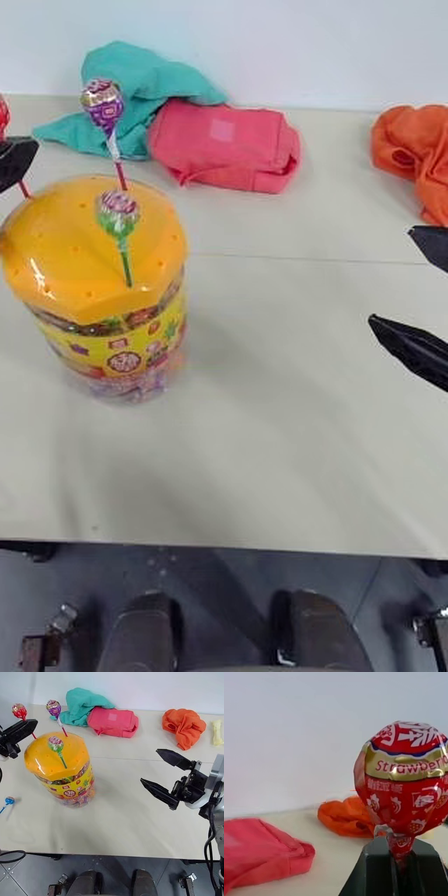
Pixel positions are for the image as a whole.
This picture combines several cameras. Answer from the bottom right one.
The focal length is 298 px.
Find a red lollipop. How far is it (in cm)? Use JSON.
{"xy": [409, 774], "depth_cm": 6.8}
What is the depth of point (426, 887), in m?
0.07
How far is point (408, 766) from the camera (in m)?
0.07
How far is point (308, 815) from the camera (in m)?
0.71
